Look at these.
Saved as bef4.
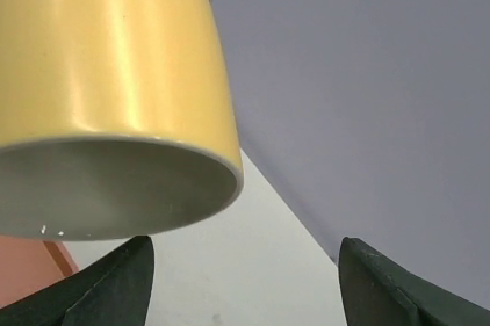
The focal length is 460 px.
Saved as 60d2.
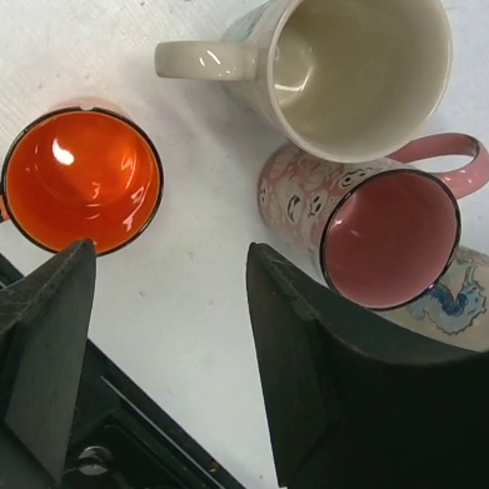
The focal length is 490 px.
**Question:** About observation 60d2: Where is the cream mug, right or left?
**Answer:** right

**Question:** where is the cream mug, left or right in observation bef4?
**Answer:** left

